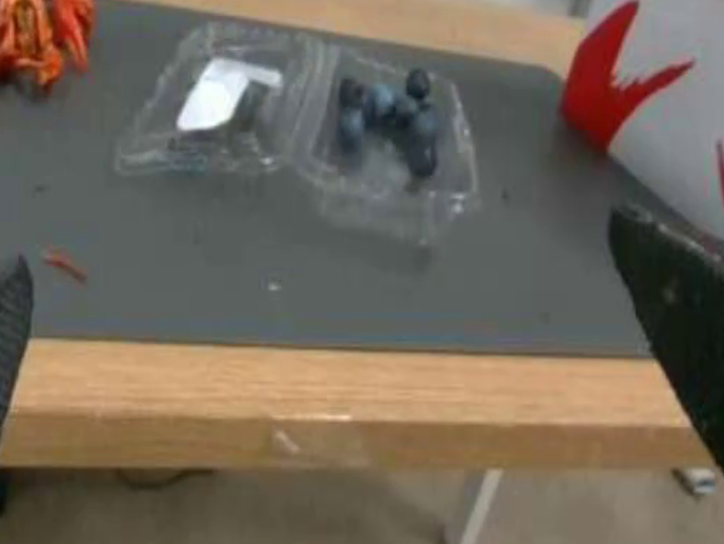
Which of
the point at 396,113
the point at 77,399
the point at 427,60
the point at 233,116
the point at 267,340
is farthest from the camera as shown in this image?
the point at 427,60

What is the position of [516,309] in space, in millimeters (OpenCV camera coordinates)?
(81, 14, 393)

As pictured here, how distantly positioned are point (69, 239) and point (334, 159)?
196 millimetres

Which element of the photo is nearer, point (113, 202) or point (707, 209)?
point (113, 202)

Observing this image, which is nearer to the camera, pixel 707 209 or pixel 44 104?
pixel 44 104

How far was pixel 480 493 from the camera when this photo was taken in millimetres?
1294

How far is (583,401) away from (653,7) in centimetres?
30.9

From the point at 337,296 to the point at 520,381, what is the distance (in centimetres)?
9.1

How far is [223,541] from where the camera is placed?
1214 mm

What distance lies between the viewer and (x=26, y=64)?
408 millimetres

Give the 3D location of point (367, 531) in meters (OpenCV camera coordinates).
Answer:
(0.005, 0.357, 1.335)

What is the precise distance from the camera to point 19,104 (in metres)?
0.405

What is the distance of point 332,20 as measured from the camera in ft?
2.365

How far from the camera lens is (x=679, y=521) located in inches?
65.17

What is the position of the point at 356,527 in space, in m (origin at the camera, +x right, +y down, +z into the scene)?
(-0.016, 0.351, 1.331)

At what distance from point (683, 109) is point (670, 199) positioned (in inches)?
2.07

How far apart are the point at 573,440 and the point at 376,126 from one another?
24.5 cm

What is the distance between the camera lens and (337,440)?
296 mm

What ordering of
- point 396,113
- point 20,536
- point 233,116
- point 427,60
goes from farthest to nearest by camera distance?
point 20,536 > point 427,60 > point 396,113 > point 233,116

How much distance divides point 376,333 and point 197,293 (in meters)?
0.086

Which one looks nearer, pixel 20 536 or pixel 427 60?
pixel 427 60

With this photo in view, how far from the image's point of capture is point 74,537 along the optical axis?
1.124m

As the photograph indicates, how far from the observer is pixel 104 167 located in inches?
14.98
